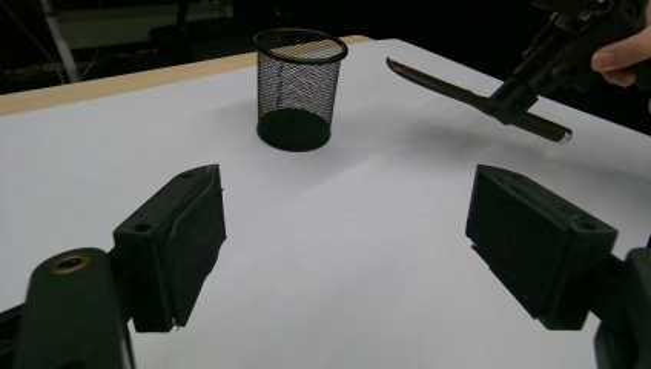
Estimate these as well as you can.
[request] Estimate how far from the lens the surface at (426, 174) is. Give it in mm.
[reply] 350 millimetres
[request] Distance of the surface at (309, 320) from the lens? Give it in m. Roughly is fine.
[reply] 0.21 metres
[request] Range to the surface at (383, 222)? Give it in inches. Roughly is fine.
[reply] 11 inches
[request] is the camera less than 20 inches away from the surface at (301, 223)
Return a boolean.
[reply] true
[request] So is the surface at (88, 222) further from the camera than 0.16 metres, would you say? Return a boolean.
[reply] true
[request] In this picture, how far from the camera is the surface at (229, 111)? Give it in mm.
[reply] 398 millimetres
